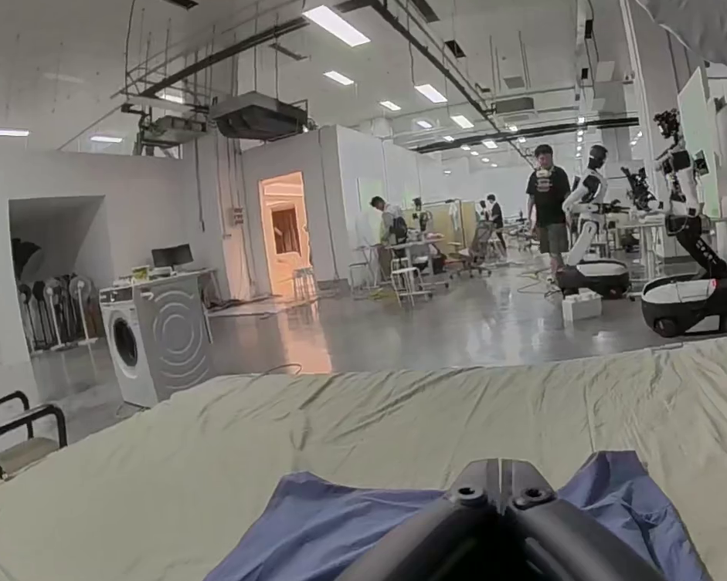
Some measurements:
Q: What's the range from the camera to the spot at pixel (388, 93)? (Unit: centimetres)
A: I'd say 788.1cm.
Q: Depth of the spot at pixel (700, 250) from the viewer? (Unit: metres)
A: Looks like 2.231m.
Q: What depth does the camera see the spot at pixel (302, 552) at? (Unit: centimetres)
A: Approximately 56.1cm.
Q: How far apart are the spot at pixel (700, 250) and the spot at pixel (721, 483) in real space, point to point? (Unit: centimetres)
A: Best guess: 251.0cm.
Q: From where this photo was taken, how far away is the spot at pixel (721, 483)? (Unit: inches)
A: 17.2in from the camera.
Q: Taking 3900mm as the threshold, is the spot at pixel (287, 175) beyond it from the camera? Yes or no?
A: yes
